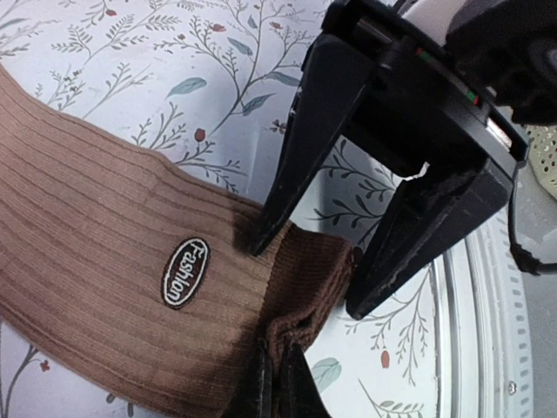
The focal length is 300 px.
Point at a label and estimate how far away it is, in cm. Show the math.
Location: (185, 272)
Edges: (166, 264), (202, 280)
Size in the image = √((202 - 166)² + (280 - 264)²) = 39 px
Real size ≈ 1.4 cm
Depth = focal length · real size / size in the image = 300 · 1.4 / 39 = 10.8 cm
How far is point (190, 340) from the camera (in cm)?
9.0
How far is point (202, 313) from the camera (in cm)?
9.5
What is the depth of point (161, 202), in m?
0.109
